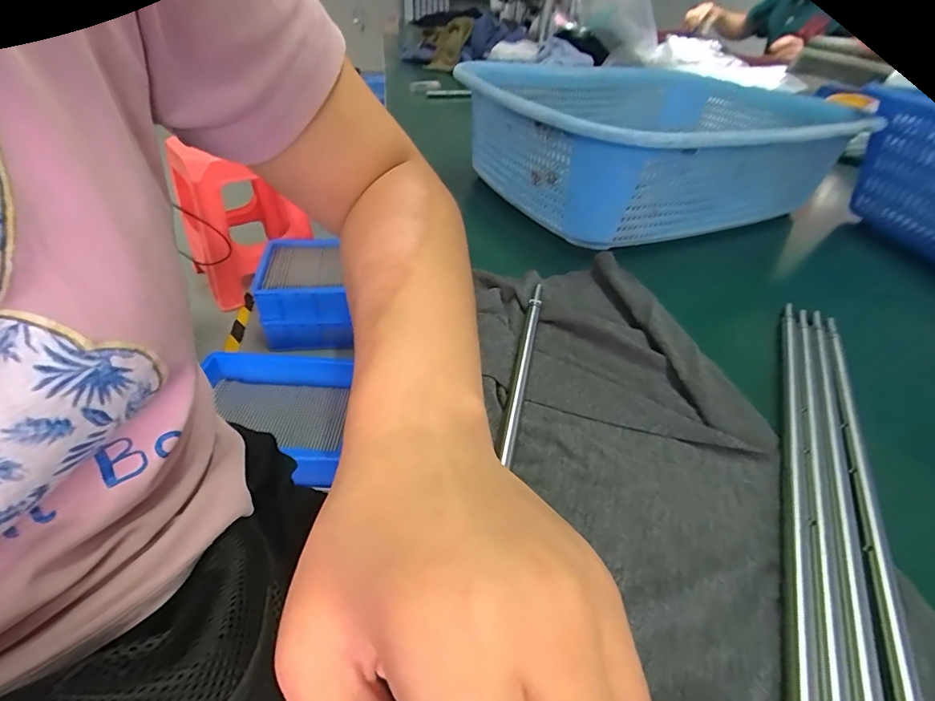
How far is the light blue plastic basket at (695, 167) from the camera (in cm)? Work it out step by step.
Edges: (470, 108), (882, 124)
Actual span ≈ 35.1 cm
Span in pixels = sqrt((882 - 470)^2 + (124 - 108)^2) = 412 px
Focal length ≈ 450 px
Distance = focal length * actual span / span in pixels = 450 * 35.1 / 412 = 38.3 cm
